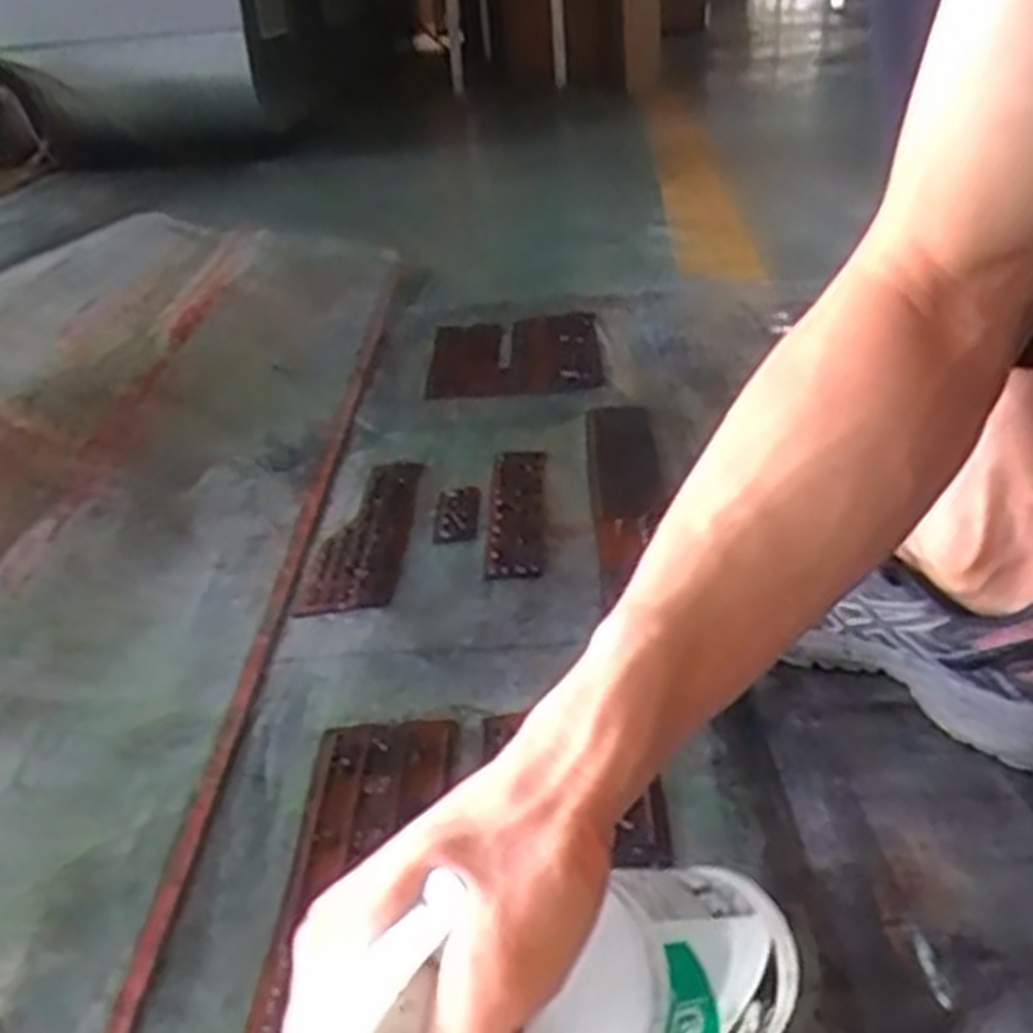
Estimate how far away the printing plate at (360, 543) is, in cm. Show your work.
Edge pixels: (396, 463), (338, 612)
Real size ~ 12.9 cm
Size in pixels = sqrt((396 - 338)**2 + (612 - 463)**2) = 160 px
Focal length ~ 1100 px
Depth = focal length * real size / size in pixels = 1100 * 12.9 / 160 = 88.7 cm
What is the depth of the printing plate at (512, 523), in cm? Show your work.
Edge pixels: (516, 452), (515, 578)
Real size ~ 10.3 cm
Size in pixels = sqrt((516 - 515)**2 + (578 - 452)**2) = 126 px
Depth = focal length * real size / size in pixels = 1100 * 10.3 / 126 = 89.9 cm
